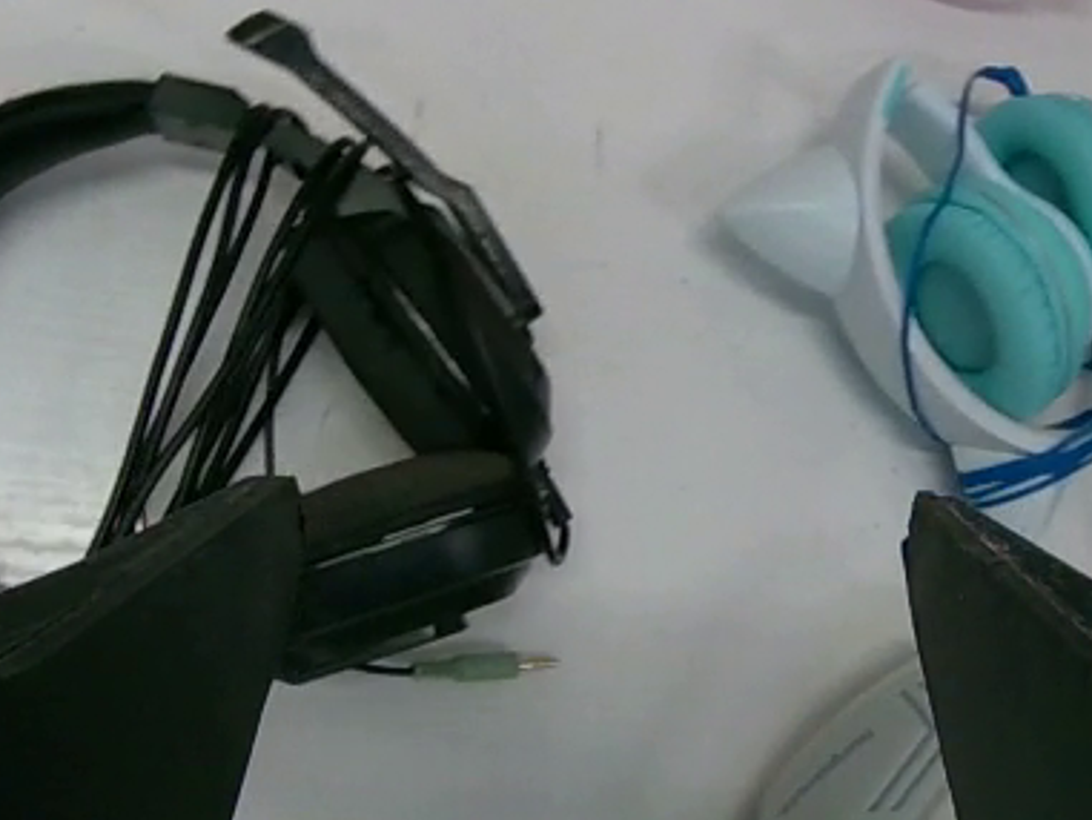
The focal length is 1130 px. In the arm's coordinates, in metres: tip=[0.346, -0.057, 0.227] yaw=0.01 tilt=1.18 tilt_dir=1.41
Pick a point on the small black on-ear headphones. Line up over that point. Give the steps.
Small black on-ear headphones: pixel (402, 273)
Spot straight below the gripper: (393, 591)
Error right in the picture ~ -0.003 m
Error up in the picture ~ 0.082 m
Picture right, in the arm's axes = (cos(yaw), sin(yaw)) = (cos(0.01), sin(0.01)) = (1.000, 0.010)
Picture up, in the arm's axes = (-sin(yaw), cos(yaw)) = (-0.010, 1.000)
Move = error right * picture right + error up * picture up = -0.003 * (1.000, 0.010) + 0.082 * (-0.010, 1.000) = (-0.004, 0.082) m
Target = tip + move = (0.346, -0.057) + (-0.004, 0.082) = (0.342, 0.025) m
Distance to move = sqrt((-0.004)**2 + 0.082**2) = 0.082 m
Lined up already (within 0.02 m)? 0.082 >= 0.02, so no
